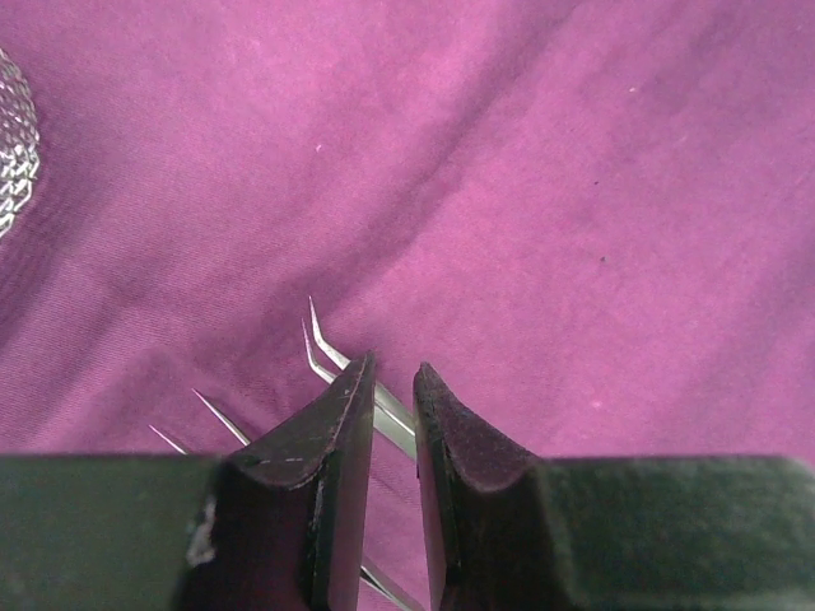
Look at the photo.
**Check the distance from my fingertips to the thin metal tweezers. Measure in cm.**
about 2.7 centimetres

**distance left right from fingers to the large purple cloth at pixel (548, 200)? Measure in cm.**
5.3 centimetres to the right

**Along the gripper's axis, how far is the large purple cloth ahead of the jaws? Measure in cm.**
about 5.6 centimetres

